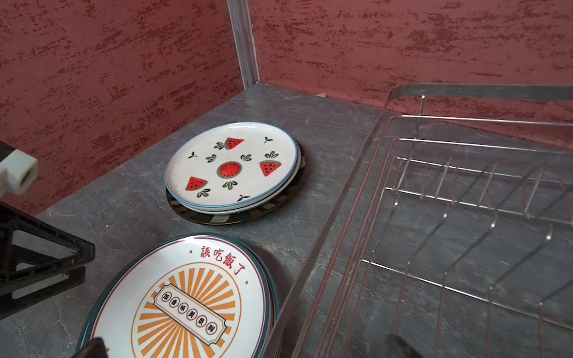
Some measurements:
If I'm looking through this camera, how far away is point (100, 29)?
[A] 0.49 m [B] 0.76 m [C] 1.17 m [D] 1.82 m

A

So how far away from us is point (353, 18) in this picture?
[A] 0.54 m [B] 0.84 m [C] 0.35 m

A

What's the z-distance of point (251, 356) from the camera?
[A] 0.15 m [B] 0.33 m [C] 0.22 m

C

Which has the lower depth value, point (454, 287) or point (164, 10)?
[A] point (164, 10) [B] point (454, 287)

B

